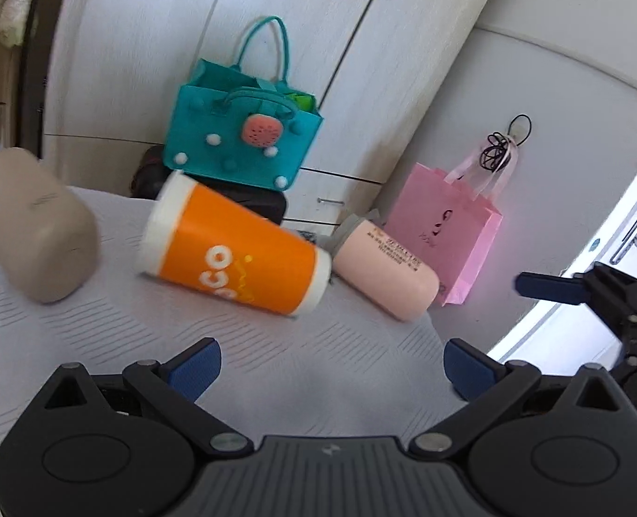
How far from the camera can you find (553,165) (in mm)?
624

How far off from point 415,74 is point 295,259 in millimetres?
866

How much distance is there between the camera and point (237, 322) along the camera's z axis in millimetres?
256

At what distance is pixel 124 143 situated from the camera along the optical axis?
0.72 meters

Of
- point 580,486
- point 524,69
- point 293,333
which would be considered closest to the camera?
point 580,486

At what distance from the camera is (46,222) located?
15.8 centimetres

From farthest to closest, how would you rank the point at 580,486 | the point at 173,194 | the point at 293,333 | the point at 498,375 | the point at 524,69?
the point at 524,69 → the point at 293,333 → the point at 173,194 → the point at 498,375 → the point at 580,486

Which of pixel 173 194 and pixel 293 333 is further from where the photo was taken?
pixel 293 333

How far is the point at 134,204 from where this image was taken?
0.30m

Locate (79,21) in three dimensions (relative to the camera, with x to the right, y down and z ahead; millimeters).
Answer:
(-509, -498, 468)

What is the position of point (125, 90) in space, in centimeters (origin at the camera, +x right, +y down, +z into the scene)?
(-43.8, -37.9, 63.3)

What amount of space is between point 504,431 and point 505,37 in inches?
42.14

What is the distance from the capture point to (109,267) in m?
0.24

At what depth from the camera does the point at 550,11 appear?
588 millimetres

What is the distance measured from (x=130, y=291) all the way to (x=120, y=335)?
0.134 feet

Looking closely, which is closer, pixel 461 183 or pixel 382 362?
pixel 382 362

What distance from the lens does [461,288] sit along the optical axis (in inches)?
30.88

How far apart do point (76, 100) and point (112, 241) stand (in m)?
0.61

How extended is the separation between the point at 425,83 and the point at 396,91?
0.350 feet

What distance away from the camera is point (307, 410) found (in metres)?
0.22

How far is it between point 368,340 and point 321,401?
85mm

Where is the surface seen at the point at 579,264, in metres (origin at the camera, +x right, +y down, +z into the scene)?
(0.542, 0.012, 0.579)

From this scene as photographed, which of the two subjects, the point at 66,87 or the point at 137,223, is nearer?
the point at 137,223
